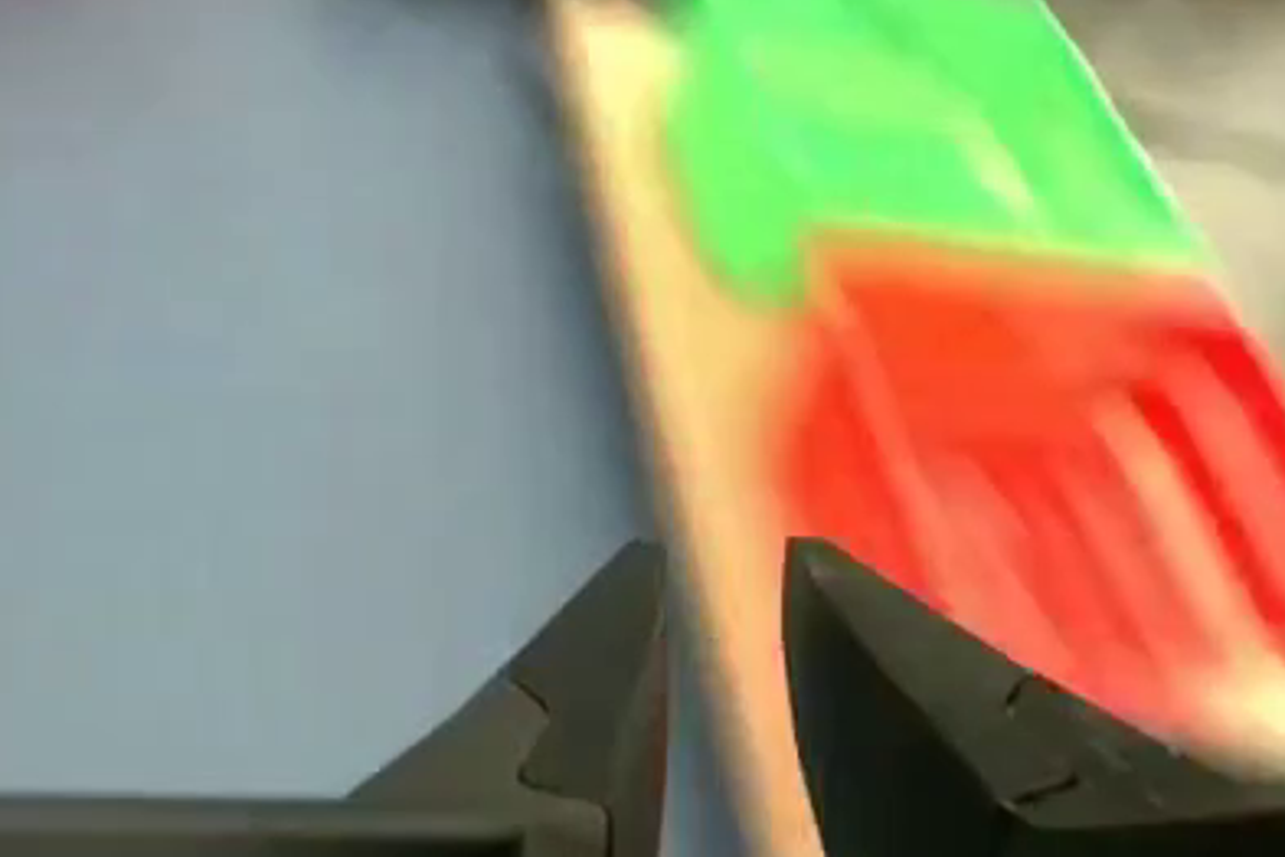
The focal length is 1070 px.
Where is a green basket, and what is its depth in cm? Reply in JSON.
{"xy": [894, 109], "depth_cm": 37.5}
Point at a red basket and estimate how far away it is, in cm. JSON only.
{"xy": [1054, 456], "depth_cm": 31.4}
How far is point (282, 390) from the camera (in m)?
0.295
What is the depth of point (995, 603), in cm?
28.8
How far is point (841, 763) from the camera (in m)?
0.085
